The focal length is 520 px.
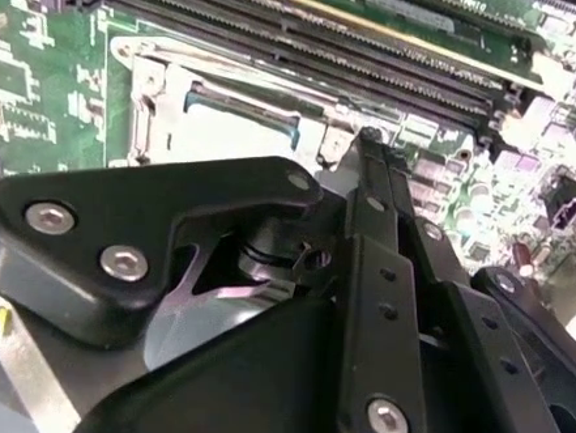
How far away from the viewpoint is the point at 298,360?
75 mm

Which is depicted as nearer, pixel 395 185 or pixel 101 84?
pixel 395 185

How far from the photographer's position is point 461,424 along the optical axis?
7.5 centimetres

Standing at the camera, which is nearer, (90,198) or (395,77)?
(90,198)

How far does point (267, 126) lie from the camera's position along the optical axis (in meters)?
0.184

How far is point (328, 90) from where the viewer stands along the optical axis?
0.581 feet

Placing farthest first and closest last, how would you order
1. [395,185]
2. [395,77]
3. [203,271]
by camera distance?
1. [395,77]
2. [395,185]
3. [203,271]

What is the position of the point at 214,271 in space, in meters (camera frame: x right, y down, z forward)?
(-0.015, 0.011, 0.106)

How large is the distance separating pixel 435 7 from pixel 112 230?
0.377 feet

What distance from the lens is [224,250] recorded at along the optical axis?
110 millimetres

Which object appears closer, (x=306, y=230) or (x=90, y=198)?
(x=90, y=198)

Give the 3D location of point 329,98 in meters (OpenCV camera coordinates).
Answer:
(0.015, -0.041, 0.178)

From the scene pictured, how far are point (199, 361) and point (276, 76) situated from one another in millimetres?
128

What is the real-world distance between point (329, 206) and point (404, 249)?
0.020 metres

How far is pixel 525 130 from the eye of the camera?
0.502 ft

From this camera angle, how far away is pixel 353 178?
137 millimetres

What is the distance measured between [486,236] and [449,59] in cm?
7.8

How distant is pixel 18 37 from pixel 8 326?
0.505ft

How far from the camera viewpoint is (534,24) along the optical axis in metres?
0.147

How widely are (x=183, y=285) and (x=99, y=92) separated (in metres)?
0.130

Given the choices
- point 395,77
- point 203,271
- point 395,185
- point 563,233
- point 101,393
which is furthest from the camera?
point 563,233

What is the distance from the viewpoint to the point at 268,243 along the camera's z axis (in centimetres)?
11.2

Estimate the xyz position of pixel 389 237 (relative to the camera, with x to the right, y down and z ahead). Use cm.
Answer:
(2.2, 0.4, 10.9)
